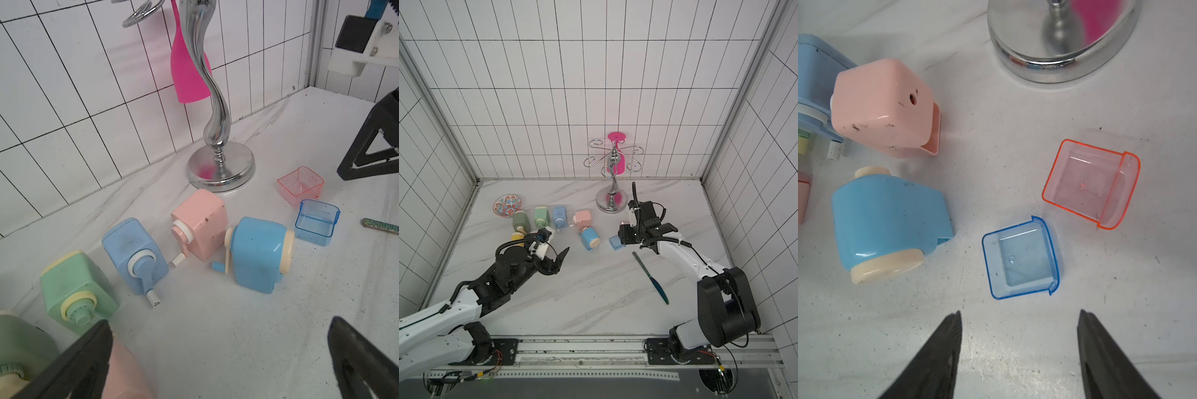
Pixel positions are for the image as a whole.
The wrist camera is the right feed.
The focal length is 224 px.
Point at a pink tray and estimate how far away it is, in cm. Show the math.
Position in the image: (1091, 183)
Endpoints: (1052, 166), (1131, 196)
Apparent span = √((1131 - 1052)² + (196 - 166)²) = 85 px
Physical span ≈ 7.3 cm
Distance = focal length · physical span / apparent span = 224 · 7.3 / 85 = 19.2 cm
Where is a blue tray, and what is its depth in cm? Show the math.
Position in the image: (1021, 257)
Endpoints: (986, 265), (1056, 252)
Apparent span = √((1056 - 986)² + (265 - 252)²) = 71 px
Physical span ≈ 6.7 cm
Distance = focal length · physical span / apparent span = 224 · 6.7 / 71 = 21.1 cm
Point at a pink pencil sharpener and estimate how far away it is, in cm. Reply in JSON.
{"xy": [883, 103], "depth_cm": 17.1}
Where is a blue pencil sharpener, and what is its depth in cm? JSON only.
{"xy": [888, 218], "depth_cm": 15.8}
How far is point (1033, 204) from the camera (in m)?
0.21
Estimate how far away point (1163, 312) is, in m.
0.17
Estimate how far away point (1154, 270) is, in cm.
17.9
